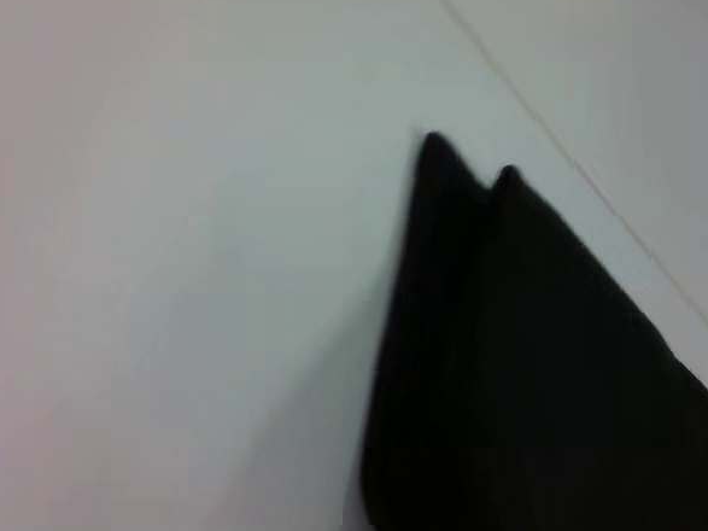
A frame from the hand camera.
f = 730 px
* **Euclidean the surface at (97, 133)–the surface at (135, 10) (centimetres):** 4.2
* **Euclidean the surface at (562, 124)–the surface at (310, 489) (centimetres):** 25.9
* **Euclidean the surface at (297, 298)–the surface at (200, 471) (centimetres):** 6.1
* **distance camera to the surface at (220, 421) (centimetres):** 19.2
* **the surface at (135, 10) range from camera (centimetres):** 20.8
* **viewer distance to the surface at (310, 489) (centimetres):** 20.7
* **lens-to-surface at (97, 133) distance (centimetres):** 19.0
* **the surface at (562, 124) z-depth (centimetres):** 39.0
